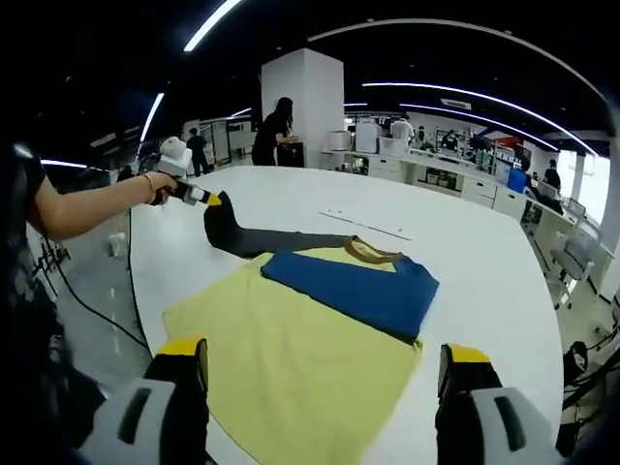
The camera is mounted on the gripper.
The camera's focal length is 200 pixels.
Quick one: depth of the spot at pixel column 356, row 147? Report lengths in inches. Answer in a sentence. The depth of the spot at pixel column 356, row 147 is 92.2 inches.
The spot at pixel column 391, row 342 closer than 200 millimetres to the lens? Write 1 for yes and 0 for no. 0
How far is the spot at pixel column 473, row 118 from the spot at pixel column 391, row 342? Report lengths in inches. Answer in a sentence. The spot at pixel column 473, row 118 and the spot at pixel column 391, row 342 sit about 289.0 inches from each other.
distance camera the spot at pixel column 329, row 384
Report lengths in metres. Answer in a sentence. Seen from the camera, the spot at pixel column 329, row 384 lies at a depth of 0.203 metres.
